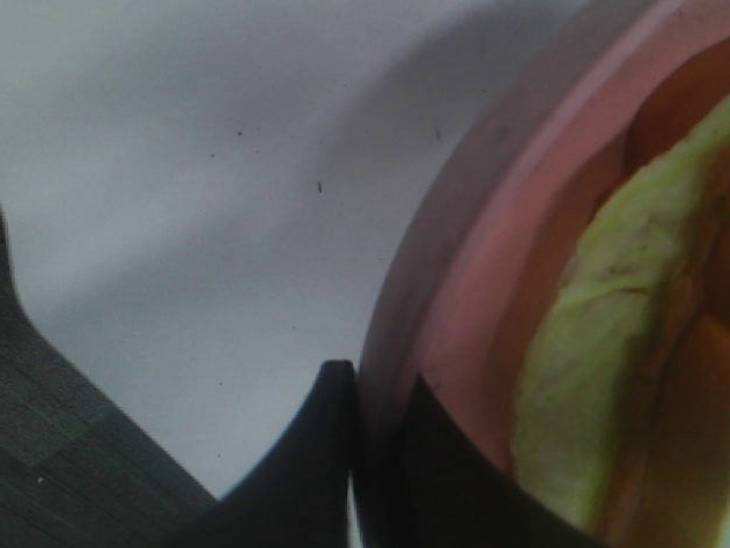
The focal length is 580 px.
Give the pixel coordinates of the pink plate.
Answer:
[479, 287]

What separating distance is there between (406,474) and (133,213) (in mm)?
153

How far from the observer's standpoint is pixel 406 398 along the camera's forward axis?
9.8cm

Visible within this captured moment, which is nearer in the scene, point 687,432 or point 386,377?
point 386,377

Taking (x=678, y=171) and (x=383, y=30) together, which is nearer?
(x=678, y=171)

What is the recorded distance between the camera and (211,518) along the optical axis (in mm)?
67

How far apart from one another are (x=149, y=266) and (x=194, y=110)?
0.058 meters

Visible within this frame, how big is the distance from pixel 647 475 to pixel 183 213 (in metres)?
0.160

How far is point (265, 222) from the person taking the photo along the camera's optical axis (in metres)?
0.217

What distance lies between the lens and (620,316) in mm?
120

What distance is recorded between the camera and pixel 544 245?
117 mm

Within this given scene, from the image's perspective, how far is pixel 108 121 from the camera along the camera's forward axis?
0.182 m

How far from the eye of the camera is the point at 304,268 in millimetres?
232

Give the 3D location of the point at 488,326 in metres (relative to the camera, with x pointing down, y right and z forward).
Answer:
(0.011, 0.026, 0.122)

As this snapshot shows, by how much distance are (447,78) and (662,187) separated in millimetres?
129

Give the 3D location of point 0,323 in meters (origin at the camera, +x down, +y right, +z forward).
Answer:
(0.016, -0.122, 0.195)

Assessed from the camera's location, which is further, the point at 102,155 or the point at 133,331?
the point at 133,331

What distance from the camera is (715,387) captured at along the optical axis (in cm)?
11.1
